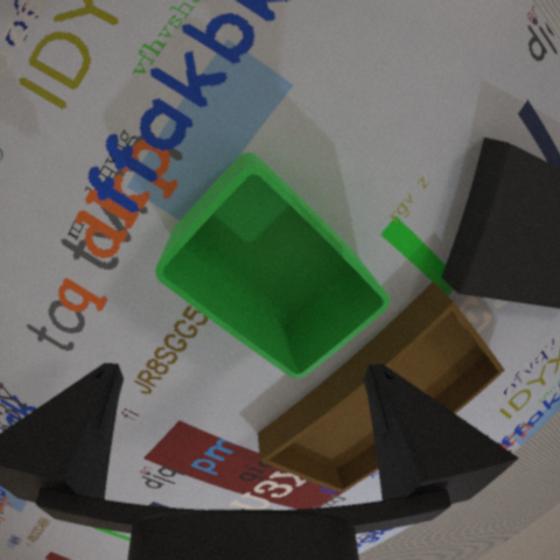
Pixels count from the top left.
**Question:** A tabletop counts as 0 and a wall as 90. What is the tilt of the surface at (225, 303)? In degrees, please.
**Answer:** 90

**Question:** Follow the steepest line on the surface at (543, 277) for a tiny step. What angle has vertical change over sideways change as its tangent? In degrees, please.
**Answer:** 0

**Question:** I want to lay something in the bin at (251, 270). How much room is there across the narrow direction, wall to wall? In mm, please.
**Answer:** 49

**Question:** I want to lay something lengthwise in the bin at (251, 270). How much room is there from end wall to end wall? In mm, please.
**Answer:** 74

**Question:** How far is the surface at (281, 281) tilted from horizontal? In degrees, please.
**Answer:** 0

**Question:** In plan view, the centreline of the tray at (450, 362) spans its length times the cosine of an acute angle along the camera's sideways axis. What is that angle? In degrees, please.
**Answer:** 47

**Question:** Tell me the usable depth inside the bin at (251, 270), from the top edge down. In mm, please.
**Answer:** 38

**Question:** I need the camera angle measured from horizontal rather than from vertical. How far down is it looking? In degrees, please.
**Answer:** 62

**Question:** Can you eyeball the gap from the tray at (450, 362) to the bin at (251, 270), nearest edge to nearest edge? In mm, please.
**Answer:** 42

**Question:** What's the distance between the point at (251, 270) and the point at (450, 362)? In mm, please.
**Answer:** 147

